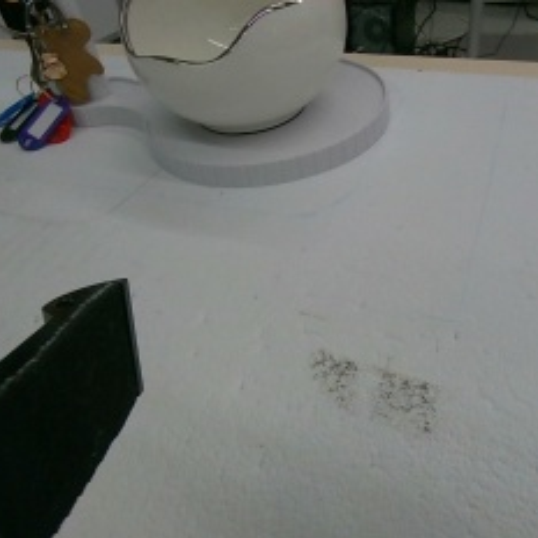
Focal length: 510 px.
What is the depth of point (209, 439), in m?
0.181
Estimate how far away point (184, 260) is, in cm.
25.5
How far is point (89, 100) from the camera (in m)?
0.382
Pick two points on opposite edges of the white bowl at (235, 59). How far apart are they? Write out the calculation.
True size ≈ 11.5 cm
Edge pixels: (133, 66), (335, 66)
Apparent size = 335 - 133 = 202 px
